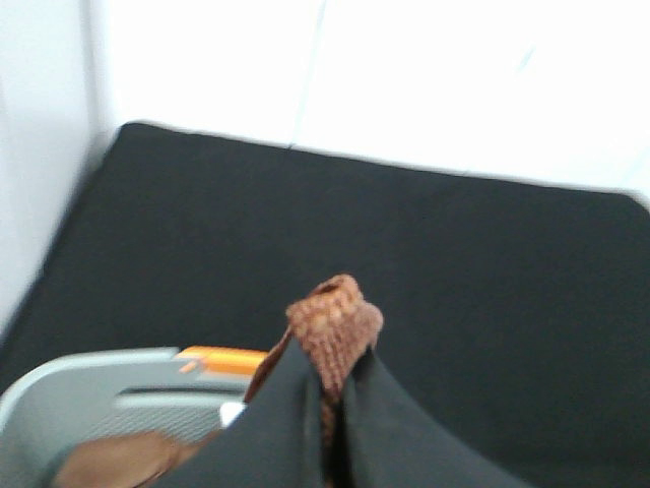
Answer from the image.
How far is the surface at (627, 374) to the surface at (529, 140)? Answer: I get 54.0 centimetres.
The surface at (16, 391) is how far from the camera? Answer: About 38.4 centimetres.
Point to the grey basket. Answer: (92, 398)
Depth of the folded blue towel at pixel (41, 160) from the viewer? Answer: I don't see the folded blue towel anywhere in the frame.
